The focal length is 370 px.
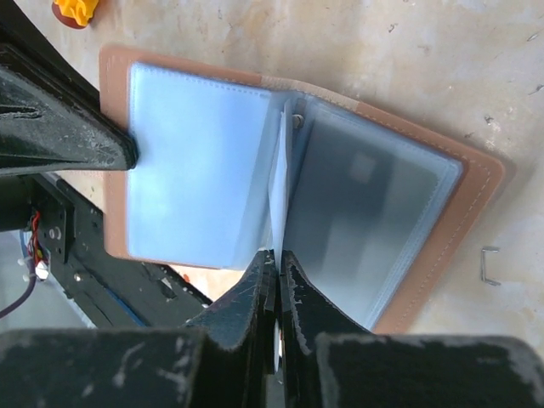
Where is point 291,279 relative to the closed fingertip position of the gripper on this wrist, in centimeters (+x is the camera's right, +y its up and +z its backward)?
(0.4, -0.1, 4.1)

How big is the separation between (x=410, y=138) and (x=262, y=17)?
108mm

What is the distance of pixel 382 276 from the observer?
6.18 inches

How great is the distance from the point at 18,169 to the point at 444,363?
171mm

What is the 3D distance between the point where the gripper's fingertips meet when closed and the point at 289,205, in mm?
29

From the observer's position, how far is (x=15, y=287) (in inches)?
21.22

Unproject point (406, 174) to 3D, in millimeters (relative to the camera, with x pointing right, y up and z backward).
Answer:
(52, 11, -140)

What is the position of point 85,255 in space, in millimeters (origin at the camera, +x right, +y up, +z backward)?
(-185, -51, -371)

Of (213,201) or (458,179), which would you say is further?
(213,201)

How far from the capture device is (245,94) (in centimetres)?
13.7

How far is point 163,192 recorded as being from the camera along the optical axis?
0.159 meters

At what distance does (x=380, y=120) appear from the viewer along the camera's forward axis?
157 millimetres

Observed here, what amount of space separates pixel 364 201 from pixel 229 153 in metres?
0.059

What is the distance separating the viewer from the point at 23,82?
0.428ft

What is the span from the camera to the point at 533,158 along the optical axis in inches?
4.89

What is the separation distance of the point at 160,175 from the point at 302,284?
83mm

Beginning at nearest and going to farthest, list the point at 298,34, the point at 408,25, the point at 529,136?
1. the point at 529,136
2. the point at 408,25
3. the point at 298,34

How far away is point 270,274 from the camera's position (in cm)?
11.4

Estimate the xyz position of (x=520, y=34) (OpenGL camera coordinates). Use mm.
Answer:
(86, 59, -122)

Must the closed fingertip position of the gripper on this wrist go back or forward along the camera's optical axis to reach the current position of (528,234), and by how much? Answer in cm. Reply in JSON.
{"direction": "back", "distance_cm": 2.1}

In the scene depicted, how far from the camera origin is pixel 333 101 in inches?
6.80

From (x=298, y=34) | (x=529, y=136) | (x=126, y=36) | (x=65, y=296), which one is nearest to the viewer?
(x=529, y=136)

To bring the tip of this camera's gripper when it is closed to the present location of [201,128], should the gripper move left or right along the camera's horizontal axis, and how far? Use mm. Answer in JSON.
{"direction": "left", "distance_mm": 29}

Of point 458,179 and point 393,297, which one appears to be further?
point 393,297

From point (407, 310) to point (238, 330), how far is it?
0.363 feet

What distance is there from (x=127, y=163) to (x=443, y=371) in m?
0.139

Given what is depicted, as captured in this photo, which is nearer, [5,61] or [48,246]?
[5,61]
